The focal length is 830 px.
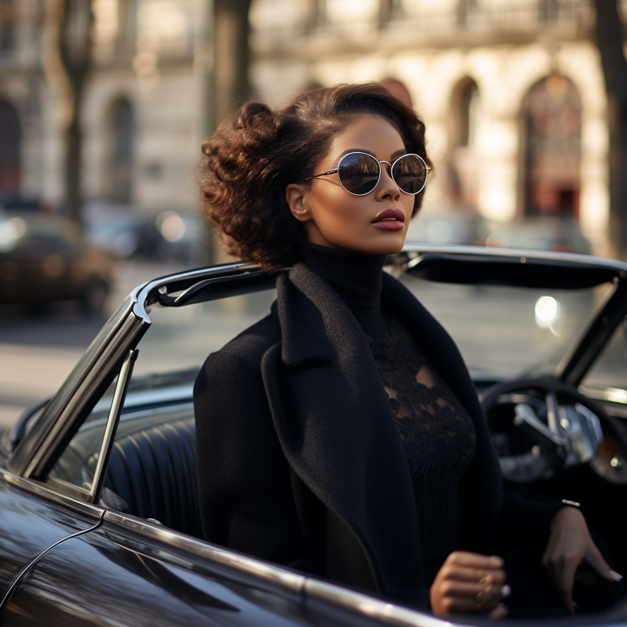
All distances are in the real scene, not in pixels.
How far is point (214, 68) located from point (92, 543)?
905 centimetres

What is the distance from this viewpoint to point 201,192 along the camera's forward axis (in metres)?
2.36

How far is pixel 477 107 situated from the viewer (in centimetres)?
2867

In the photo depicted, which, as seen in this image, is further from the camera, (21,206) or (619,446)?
(21,206)

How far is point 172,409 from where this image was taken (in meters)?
2.77

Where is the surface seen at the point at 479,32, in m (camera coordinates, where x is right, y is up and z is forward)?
(5.53, 9.33, 27.59)

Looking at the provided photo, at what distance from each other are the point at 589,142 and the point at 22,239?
1898 centimetres

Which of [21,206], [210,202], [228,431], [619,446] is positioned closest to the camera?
[228,431]

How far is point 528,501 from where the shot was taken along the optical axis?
88.9 inches

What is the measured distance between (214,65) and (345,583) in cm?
924

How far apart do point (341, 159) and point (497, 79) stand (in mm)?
27225

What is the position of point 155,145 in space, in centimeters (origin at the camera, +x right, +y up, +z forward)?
(-645, 685, 3384)

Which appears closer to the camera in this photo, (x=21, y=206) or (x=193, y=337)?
(x=193, y=337)

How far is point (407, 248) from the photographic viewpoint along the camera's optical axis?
105 inches

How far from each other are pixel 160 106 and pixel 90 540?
33831 millimetres

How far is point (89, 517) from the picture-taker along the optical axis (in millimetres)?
1823

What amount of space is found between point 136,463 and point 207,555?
89 cm

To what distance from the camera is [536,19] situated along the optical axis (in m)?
26.7

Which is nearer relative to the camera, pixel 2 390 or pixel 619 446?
pixel 619 446

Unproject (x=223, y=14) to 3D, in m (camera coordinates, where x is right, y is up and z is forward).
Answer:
(-1.07, 3.55, 9.86)

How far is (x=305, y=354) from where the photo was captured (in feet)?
5.93

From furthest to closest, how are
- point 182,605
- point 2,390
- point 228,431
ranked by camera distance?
1. point 2,390
2. point 228,431
3. point 182,605

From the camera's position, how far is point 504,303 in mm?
6426
